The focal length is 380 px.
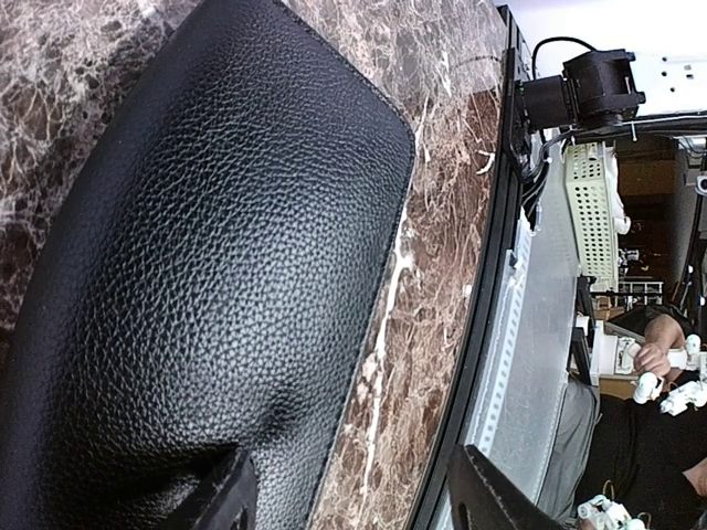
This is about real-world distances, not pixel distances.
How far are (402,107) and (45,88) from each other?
193mm

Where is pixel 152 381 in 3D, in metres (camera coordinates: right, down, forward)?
(-0.046, 0.028, 0.080)

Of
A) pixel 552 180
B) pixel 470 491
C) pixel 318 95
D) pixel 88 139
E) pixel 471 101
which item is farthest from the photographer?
pixel 552 180

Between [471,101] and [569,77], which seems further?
[569,77]

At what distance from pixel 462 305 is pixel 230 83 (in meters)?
0.229

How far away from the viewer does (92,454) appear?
0.224ft

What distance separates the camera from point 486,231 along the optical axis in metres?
0.311

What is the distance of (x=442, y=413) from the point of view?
0.253 metres

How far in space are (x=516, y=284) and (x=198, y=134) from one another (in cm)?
35.5

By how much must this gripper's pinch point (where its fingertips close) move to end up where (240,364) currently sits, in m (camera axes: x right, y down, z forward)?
(-0.030, -0.028, 0.004)

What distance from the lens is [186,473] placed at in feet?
0.271

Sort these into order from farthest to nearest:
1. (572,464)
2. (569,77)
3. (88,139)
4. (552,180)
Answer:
(572,464) → (552,180) → (569,77) → (88,139)

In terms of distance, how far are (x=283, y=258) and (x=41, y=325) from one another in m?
0.068

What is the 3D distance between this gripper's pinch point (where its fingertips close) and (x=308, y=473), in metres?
0.025

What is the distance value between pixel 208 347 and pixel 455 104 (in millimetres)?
270

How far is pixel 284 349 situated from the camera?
10.7cm

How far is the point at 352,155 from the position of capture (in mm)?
128

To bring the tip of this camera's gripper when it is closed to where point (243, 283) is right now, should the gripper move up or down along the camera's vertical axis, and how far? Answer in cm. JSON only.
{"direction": "up", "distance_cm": 4.9}

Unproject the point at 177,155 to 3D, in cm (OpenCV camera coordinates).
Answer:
(-4.2, -2.8, 8.7)

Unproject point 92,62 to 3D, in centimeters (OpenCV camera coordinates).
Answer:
(-8.2, -6.7, 9.2)

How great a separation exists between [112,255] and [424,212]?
0.192 meters

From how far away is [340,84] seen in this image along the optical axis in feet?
0.413

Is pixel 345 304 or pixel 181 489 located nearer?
pixel 181 489

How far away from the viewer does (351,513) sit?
0.182 metres

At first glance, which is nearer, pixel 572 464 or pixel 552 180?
pixel 552 180

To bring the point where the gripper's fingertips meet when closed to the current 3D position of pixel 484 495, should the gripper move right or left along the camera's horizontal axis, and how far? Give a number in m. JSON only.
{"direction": "right", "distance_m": 0.027}

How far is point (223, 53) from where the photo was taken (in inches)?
3.74
